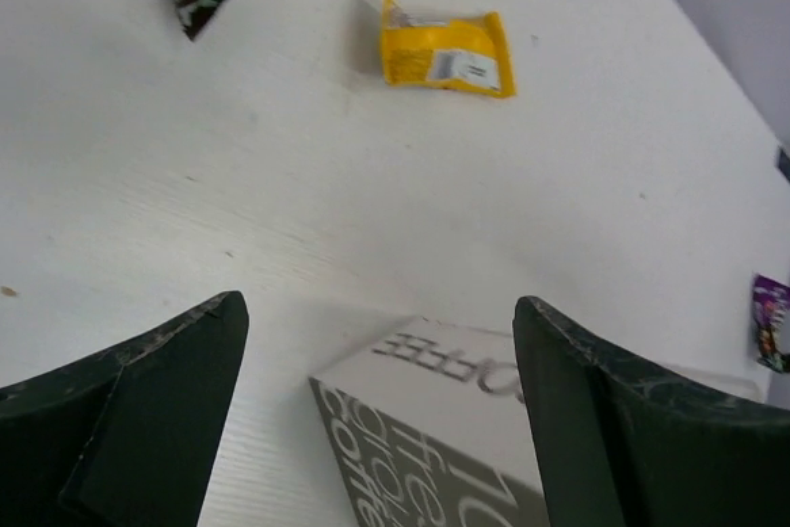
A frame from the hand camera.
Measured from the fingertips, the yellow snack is 259 millimeters away.
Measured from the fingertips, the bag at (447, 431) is 114 millimeters away.
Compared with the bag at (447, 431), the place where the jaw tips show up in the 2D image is higher.
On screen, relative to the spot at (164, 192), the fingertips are lower.
